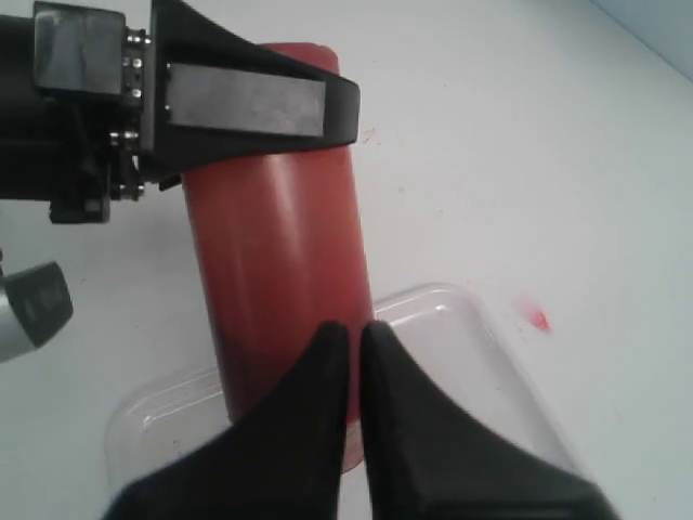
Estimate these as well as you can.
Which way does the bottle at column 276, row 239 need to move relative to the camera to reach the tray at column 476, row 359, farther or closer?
farther
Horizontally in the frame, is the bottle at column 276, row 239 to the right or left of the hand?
left
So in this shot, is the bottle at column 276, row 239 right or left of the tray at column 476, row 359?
left
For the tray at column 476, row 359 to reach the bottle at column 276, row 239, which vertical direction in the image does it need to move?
up
